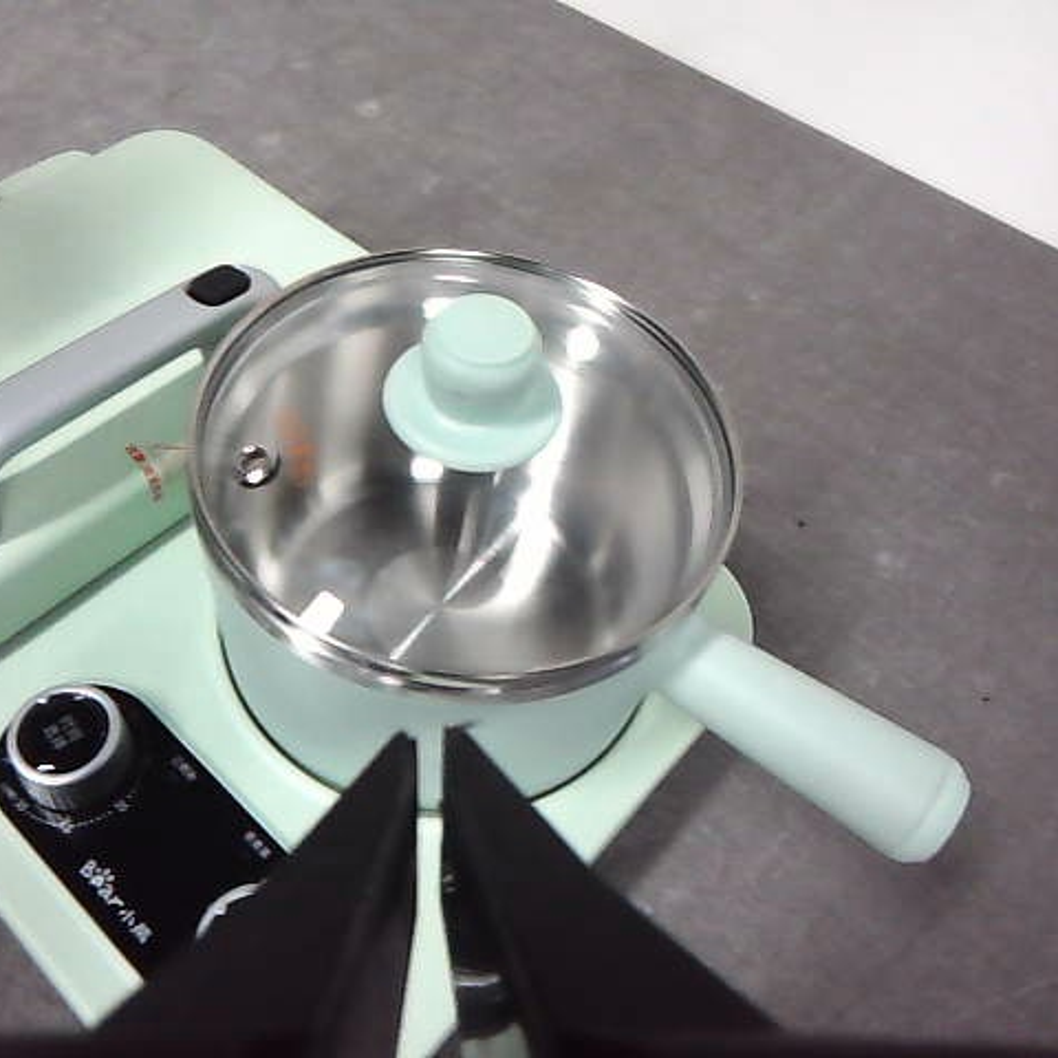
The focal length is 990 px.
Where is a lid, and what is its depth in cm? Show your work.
Pixel: (463, 468)
Endpoints: (195, 444), (734, 501)
Span in pixels = sqrt((734 - 195)^2 + (501 - 444)^2) = 542 px
True span ≈ 15.3 cm
Depth = focal length * true span / span in pixels = 990 * 15.3 / 542 = 27.9 cm
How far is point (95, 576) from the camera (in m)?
0.349
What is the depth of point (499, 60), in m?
0.686
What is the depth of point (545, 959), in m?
0.074
